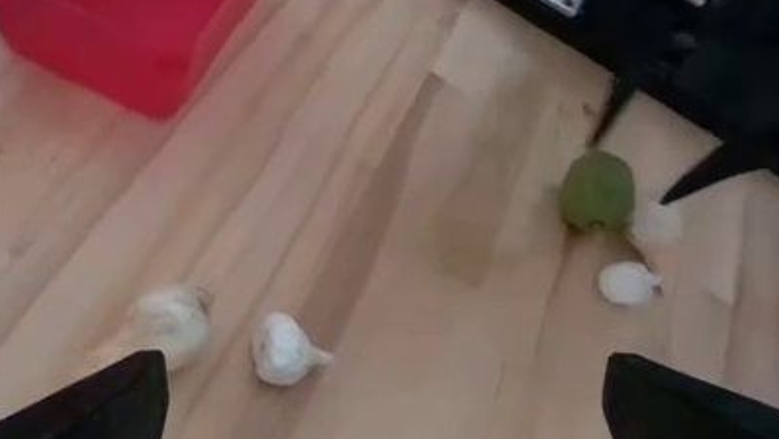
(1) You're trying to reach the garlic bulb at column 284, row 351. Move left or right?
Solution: Hmm, left.
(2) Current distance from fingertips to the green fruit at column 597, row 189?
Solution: The gap is 34.8 cm.
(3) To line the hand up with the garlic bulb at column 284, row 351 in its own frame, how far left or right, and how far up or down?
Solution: Go 3.7 cm left and 8.5 cm down.
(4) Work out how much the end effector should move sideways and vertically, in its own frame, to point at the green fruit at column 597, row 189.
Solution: Move 15.7 cm right and 3.1 cm down.
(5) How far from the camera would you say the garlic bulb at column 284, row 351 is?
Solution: It's 31.0 cm away.
